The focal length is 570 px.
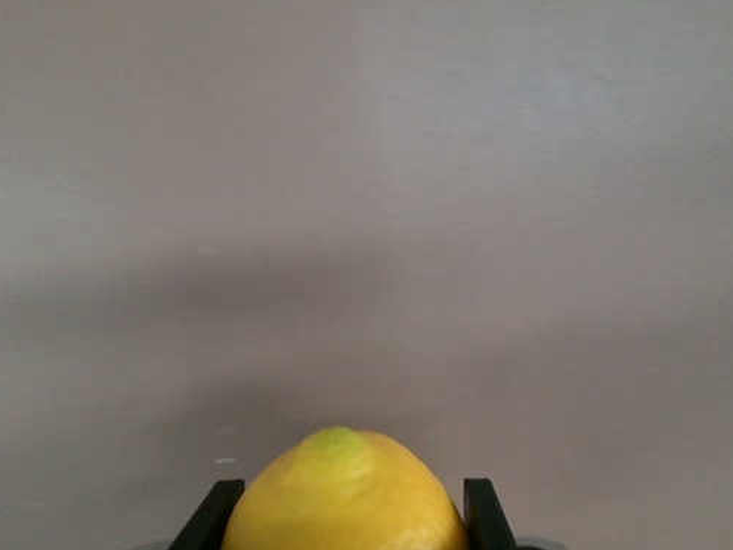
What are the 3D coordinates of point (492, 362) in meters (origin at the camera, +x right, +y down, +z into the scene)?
(0.058, 0.041, 0.260)

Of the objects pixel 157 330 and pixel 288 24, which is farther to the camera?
pixel 157 330

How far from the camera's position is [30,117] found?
0.817ft

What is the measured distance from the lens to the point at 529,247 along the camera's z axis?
0.828 feet

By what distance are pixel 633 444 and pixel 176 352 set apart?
0.219 m

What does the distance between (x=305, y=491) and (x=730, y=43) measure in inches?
9.80

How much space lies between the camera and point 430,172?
0.248 metres

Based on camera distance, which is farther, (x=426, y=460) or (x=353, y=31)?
(x=426, y=460)

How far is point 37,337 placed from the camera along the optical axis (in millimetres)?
263

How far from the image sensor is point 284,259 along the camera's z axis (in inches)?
10.06

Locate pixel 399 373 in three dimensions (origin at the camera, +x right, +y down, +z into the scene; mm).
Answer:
(15, 45, 262)

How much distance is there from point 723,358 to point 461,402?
0.124m

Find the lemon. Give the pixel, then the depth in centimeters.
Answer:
[340, 544], 11.7 centimeters

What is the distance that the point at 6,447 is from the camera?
27.2 centimetres

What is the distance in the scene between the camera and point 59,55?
245mm

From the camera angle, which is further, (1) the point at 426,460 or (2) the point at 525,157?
(1) the point at 426,460

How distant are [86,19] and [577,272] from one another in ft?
0.770

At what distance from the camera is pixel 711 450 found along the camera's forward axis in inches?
10.41
